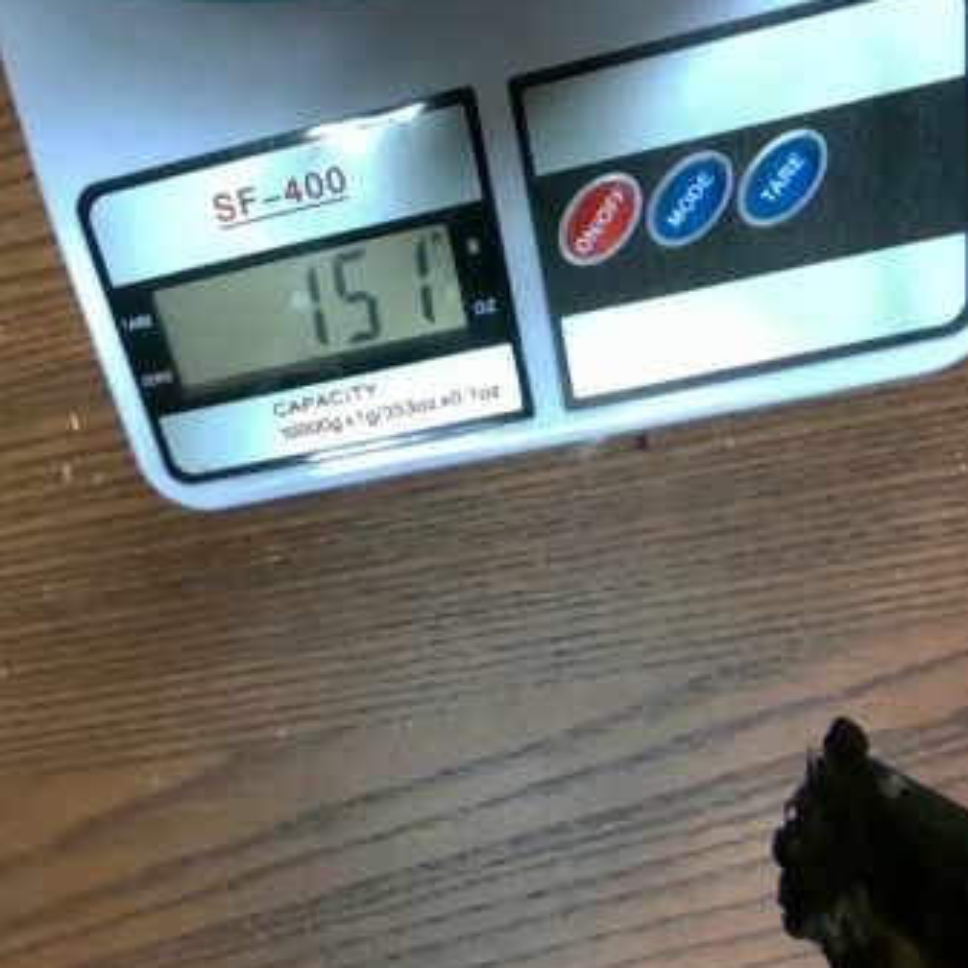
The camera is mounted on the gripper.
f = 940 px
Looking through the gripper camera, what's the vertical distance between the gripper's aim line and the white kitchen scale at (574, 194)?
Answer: 4.5 centimeters up
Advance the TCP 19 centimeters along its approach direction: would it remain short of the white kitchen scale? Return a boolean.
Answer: false
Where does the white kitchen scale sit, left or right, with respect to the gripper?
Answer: right
